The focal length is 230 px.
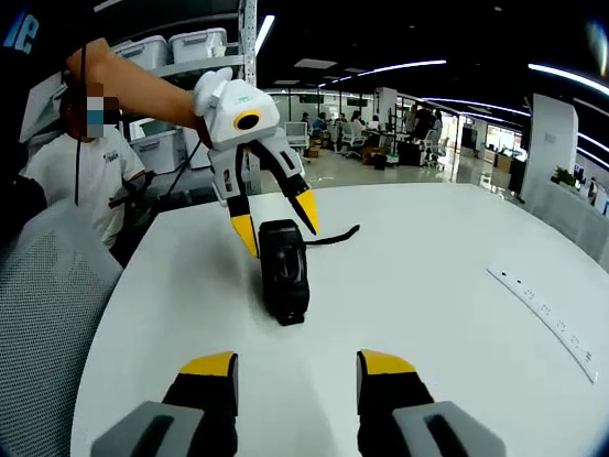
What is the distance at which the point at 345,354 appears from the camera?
191mm

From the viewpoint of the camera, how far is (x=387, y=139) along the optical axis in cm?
455.6

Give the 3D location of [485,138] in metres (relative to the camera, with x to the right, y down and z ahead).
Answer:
(4.847, -2.516, 4.516)

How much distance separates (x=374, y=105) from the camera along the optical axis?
5422 millimetres

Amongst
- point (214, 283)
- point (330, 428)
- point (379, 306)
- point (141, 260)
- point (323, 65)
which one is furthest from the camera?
point (323, 65)

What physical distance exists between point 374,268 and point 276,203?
0.985 feet

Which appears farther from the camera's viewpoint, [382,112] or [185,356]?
[382,112]

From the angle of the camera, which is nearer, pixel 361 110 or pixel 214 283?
pixel 214 283

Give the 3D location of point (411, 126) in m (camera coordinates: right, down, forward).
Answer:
(2.501, -2.432, 4.688)

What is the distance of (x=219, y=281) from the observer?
28.7cm

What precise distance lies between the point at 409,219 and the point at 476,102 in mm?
6893

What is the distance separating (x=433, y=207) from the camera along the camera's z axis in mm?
530

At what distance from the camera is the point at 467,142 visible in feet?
16.037

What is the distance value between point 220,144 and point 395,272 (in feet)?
0.893

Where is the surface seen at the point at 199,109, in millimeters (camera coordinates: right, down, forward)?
(-105, -123, 198)

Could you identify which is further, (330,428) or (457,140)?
(457,140)

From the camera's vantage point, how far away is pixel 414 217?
0.472 metres

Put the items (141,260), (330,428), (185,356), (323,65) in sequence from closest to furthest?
(330,428) → (185,356) → (141,260) → (323,65)

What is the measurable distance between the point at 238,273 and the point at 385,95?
255.66 inches

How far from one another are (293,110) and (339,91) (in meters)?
1.349

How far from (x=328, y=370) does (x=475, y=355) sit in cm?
15.7

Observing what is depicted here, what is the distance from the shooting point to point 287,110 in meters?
5.520

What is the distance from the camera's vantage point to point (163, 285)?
272 mm
